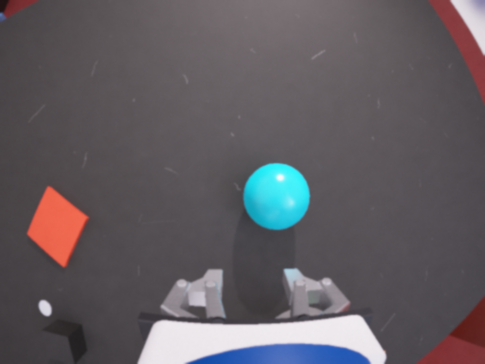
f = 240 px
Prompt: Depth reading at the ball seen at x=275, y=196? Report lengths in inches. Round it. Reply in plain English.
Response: The ball seen at x=275, y=196 appears at a camera distance of 7 inches.

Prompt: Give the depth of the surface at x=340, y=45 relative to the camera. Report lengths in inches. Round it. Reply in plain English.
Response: From the viewpoint of this photo, the surface at x=340, y=45 is 11 inches away.

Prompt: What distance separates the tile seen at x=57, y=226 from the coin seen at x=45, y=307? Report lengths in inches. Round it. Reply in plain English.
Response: The 3D distance between the tile seen at x=57, y=226 and the coin seen at x=45, y=307 comes to 4 inches.

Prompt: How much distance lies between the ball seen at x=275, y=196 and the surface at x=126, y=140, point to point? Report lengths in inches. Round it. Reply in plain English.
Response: The vector from the ball seen at x=275, y=196 to the surface at x=126, y=140 has a length of 6 inches.

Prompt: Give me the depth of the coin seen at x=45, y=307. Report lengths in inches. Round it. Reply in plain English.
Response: Looking through the camera, the coin seen at x=45, y=307 is about 7 inches away.

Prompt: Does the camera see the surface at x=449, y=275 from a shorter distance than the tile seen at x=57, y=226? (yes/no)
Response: no

